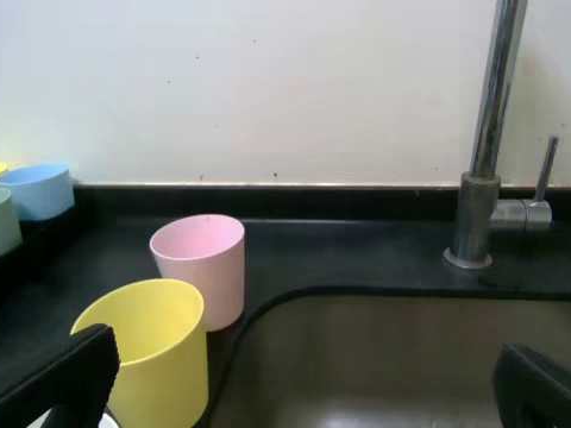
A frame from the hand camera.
Estimate the camera's range to the tap seen at (x=495, y=119). Answer in meters. Answer in a sentence. -> That's 0.310 m.
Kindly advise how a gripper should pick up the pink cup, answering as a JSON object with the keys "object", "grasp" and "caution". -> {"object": "pink cup", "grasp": "Close the fingers gently on opposite sides of the cup wall and lift it straight up.", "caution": "Avoid knocking the neighbouring cup and keep the cup upright."}
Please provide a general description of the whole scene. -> The scene shows a dark counter with a sink and a metal tap against a pale wall. Several plastic-looking vessels in pastel colours stand towards the left. Dark gripper fingers are visible at the lower edges of the view.
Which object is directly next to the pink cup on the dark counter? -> A yellow cup is next to the pink cup.
